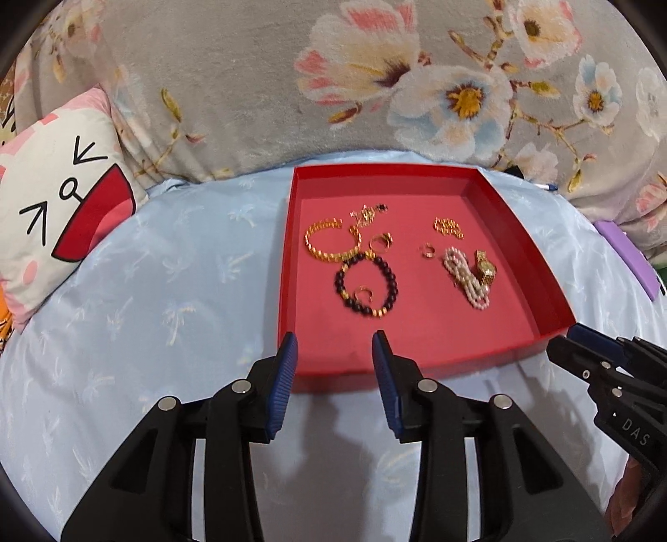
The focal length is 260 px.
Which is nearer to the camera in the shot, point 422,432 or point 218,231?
point 422,432

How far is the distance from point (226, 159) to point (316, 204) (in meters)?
0.225

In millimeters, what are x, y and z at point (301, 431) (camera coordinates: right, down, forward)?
(-22, 109, 149)

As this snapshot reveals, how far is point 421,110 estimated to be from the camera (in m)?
0.331

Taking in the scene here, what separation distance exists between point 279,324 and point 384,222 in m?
0.186

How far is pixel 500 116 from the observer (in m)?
0.309

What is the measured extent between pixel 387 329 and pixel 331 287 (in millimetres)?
62

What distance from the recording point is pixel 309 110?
0.341 meters

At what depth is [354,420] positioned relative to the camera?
0.155 metres

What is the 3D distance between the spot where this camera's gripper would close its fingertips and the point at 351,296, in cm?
9.7

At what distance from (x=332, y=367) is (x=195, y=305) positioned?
146 millimetres

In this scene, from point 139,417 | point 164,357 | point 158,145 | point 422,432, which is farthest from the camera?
point 158,145

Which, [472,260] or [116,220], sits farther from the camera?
[116,220]

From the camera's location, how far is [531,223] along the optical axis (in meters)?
0.298

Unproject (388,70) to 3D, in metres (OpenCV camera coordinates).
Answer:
(0.079, -0.289, 0.281)

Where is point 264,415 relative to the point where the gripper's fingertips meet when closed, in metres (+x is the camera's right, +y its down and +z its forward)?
(-0.021, 0.009, -0.065)

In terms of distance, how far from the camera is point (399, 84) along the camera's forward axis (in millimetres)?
298

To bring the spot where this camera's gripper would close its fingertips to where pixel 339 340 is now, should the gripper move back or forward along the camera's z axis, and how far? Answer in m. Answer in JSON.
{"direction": "forward", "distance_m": 0.068}

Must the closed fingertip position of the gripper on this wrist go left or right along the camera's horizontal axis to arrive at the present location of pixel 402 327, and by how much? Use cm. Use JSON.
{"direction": "right", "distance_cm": 5.7}

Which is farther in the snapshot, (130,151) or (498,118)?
(130,151)

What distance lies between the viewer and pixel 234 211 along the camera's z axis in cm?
32.7

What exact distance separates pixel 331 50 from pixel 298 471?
1.491 feet

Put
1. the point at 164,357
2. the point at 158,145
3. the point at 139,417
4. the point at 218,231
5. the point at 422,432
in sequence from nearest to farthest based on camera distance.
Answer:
the point at 422,432
the point at 139,417
the point at 164,357
the point at 218,231
the point at 158,145

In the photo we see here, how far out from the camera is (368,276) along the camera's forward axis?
0.238 m

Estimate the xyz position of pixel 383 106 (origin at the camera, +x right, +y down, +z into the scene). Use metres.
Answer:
(0.077, -0.254, 0.334)

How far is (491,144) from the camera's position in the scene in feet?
1.190

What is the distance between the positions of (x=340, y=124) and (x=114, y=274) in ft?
1.332
